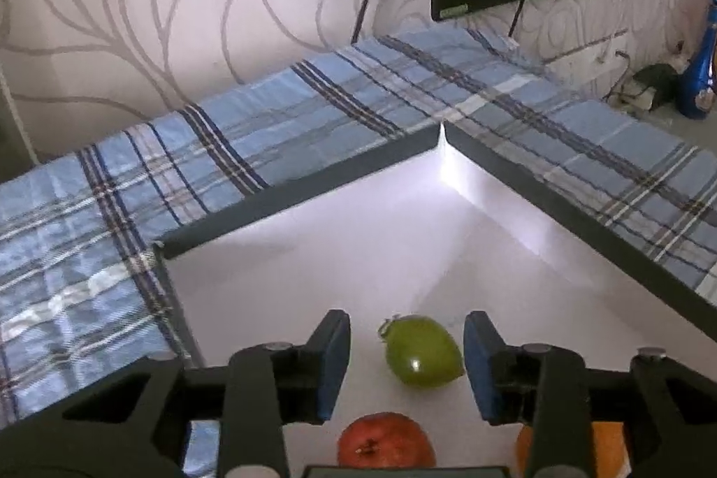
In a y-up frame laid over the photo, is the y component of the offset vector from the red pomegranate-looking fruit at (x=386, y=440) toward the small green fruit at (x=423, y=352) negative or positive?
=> Positive
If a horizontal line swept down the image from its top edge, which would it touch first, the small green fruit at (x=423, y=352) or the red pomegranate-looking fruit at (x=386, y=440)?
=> The small green fruit
